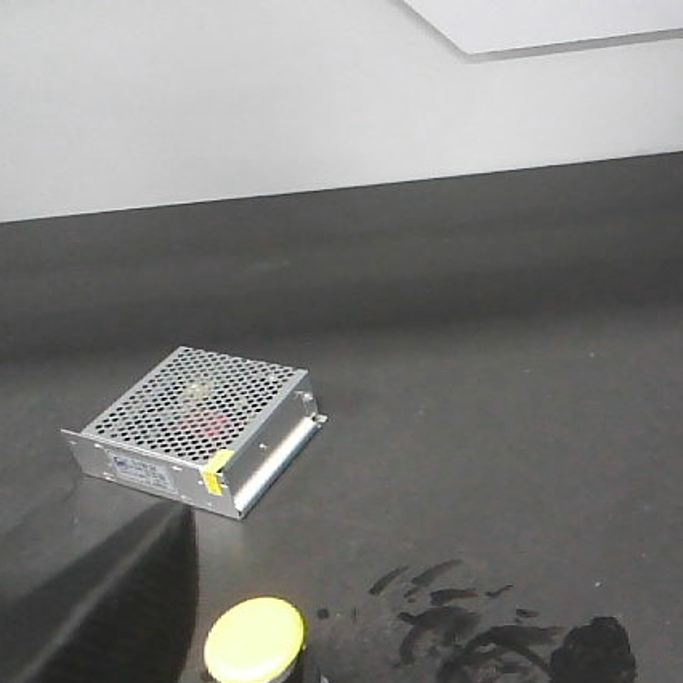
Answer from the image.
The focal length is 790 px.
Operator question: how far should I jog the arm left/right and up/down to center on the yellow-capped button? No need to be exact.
75 millimetres to the left and 145 millimetres down
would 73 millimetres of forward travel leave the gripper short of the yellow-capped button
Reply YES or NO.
YES
